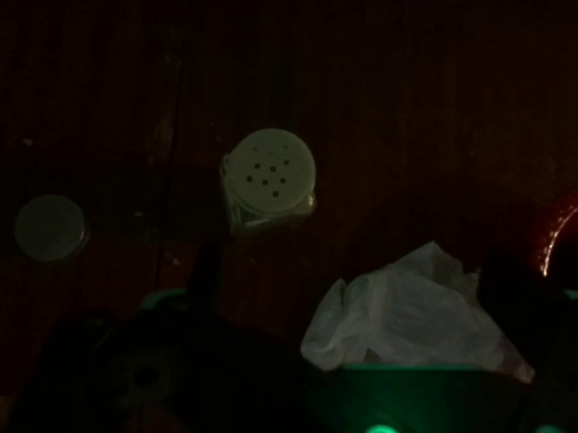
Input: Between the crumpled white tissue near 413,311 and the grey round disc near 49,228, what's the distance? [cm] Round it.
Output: 24 cm
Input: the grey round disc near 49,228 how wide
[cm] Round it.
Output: 4 cm
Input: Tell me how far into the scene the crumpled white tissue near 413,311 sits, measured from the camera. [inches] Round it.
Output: 12 in
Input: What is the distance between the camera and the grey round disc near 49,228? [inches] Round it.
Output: 12 in
